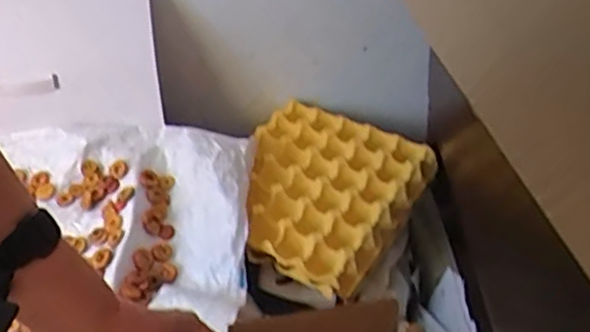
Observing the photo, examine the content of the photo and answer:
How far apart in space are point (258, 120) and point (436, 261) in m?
0.368

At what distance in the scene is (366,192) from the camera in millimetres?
907

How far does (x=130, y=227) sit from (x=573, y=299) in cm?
55.3

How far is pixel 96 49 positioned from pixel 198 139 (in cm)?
19.4

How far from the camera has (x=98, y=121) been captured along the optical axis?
0.920 metres

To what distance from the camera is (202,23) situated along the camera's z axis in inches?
39.21

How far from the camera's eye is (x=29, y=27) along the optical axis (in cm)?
92.1

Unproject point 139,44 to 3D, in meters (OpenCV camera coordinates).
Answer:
(-0.222, -0.173, 0.899)

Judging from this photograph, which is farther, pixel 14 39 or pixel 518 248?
pixel 14 39

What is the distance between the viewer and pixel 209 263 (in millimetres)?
813

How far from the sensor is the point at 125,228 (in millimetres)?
830

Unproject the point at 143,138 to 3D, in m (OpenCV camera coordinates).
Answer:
(-0.224, -0.040, 0.933)

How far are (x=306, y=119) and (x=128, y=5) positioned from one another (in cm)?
31.8

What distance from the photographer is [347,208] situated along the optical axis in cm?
88.9

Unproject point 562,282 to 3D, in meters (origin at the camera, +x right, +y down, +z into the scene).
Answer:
(0.315, 0.137, 0.742)

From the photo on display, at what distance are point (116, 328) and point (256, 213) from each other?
18.26 inches

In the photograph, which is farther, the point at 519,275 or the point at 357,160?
the point at 357,160

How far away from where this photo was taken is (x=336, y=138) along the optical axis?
0.983 metres

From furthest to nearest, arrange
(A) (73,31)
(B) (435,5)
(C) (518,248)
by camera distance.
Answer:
(A) (73,31)
(C) (518,248)
(B) (435,5)

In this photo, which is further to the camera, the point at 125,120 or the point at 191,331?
the point at 125,120

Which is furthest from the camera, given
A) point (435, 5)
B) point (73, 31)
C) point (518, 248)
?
point (73, 31)

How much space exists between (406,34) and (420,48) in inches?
1.11

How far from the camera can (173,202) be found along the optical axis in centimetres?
87.6
